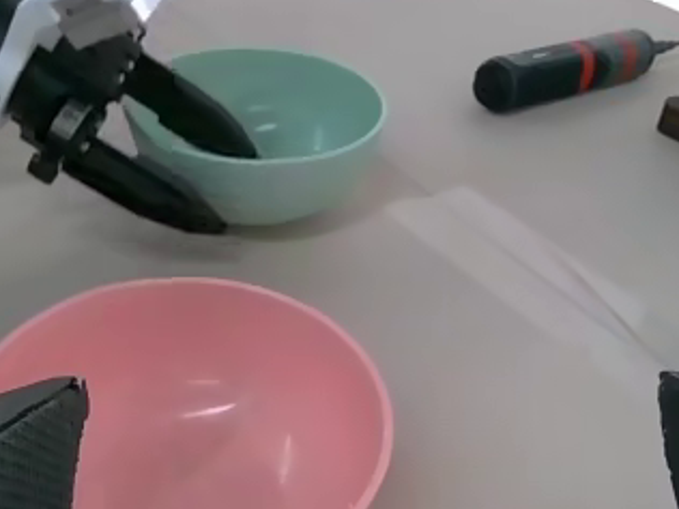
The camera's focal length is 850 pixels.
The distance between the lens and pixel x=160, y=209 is 37.7 centimetres.
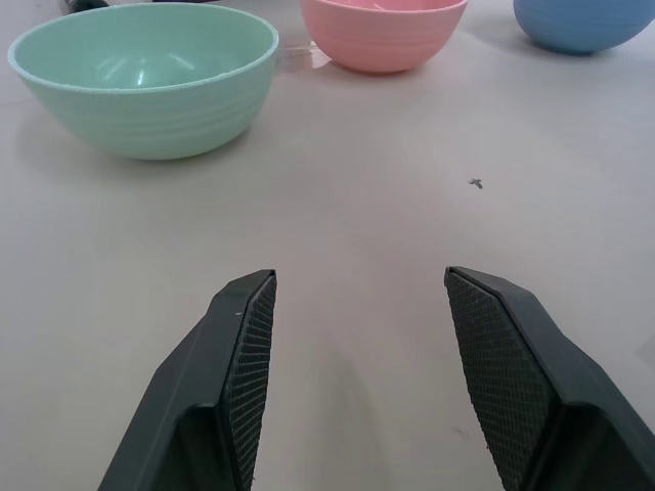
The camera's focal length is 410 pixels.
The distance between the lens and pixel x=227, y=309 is 7.6 centimetres.
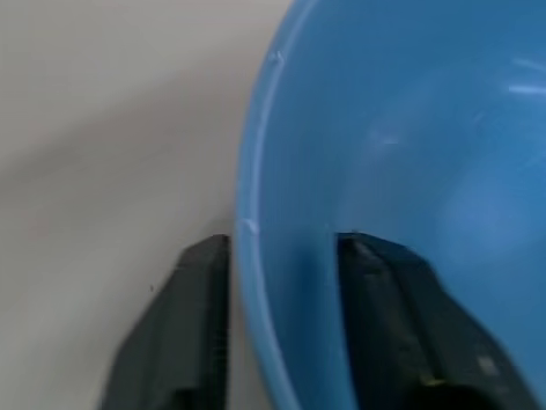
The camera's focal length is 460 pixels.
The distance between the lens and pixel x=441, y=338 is 6.6 centimetres.
